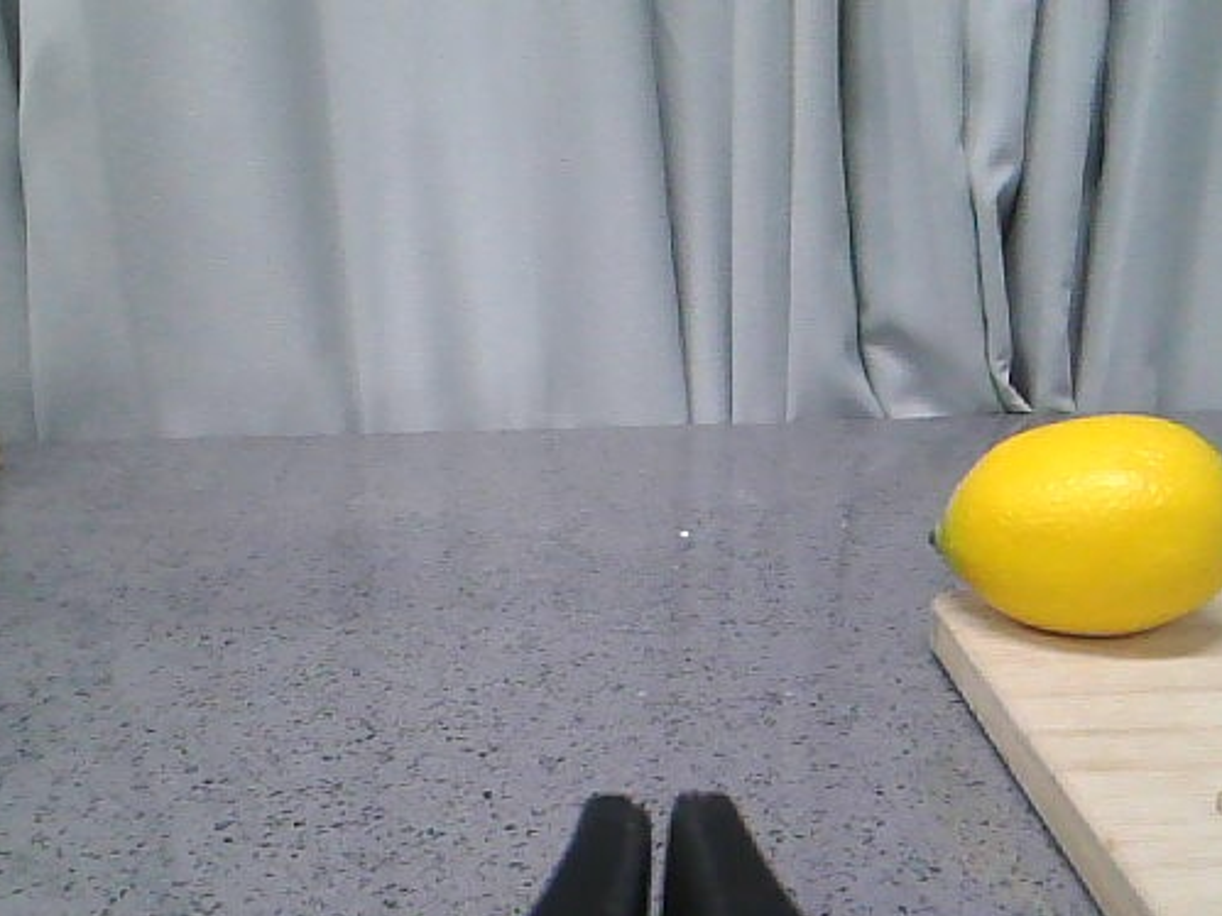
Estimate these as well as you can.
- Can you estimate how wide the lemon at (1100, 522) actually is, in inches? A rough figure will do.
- 3 in
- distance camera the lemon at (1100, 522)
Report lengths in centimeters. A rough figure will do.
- 34 cm
